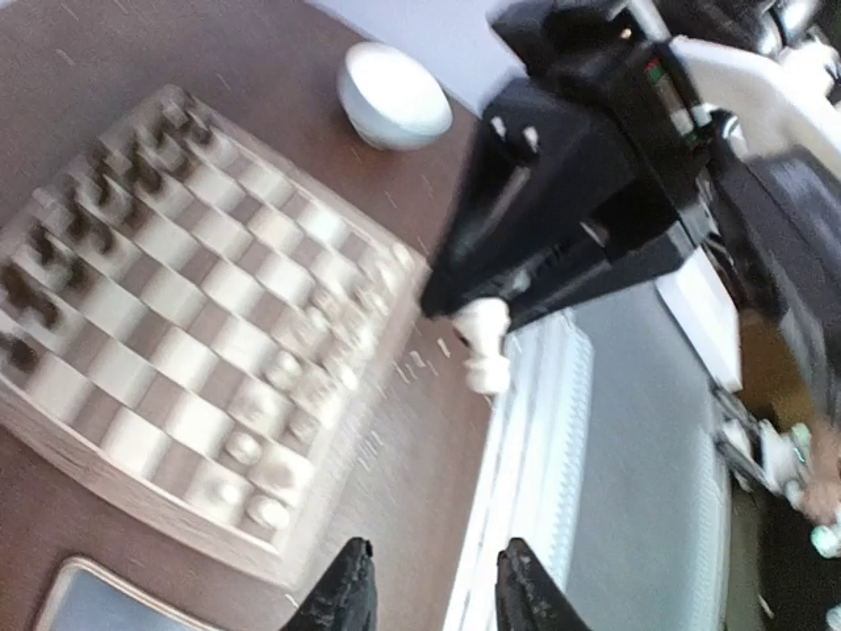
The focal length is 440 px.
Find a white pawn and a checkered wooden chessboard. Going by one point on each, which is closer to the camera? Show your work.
White pawn: pixel (482, 322), depth ≈ 13.3 cm
Checkered wooden chessboard: pixel (191, 388), depth ≈ 24.4 cm
Depths: 13.3 < 24.4
Closer: white pawn
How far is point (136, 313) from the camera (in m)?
0.237
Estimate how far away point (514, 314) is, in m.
0.137
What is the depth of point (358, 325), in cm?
33.1
